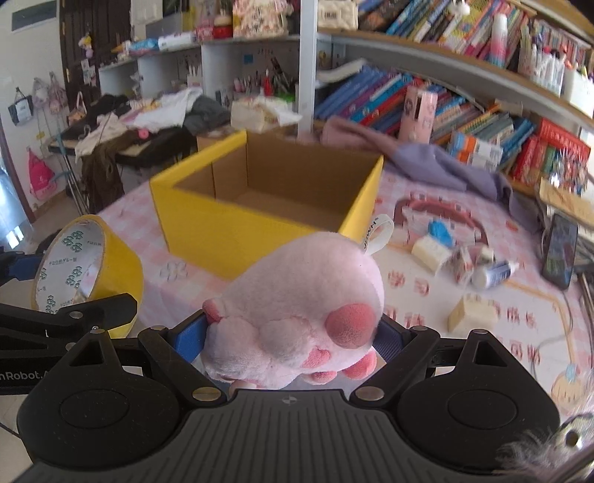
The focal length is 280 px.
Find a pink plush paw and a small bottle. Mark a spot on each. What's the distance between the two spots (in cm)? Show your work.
Pink plush paw: pixel (297, 308), depth ≈ 10.5 cm
Small bottle: pixel (494, 271), depth ≈ 32.2 cm
Gap across the image ≈ 29.8 cm
Depth gap = 32.2 - 10.5 = 21.7 cm
Straight-line distance = sqrt(gap across the image^2 + depth gap^2) = sqrt(29.8^2 + 21.7^2) = 36.9 cm
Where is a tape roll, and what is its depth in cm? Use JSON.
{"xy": [122, 275], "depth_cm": 14.3}
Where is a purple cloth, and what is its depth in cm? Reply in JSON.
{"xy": [438, 163], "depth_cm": 55.7}
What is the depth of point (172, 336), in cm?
9.4
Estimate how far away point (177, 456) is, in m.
0.036
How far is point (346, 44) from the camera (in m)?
0.759
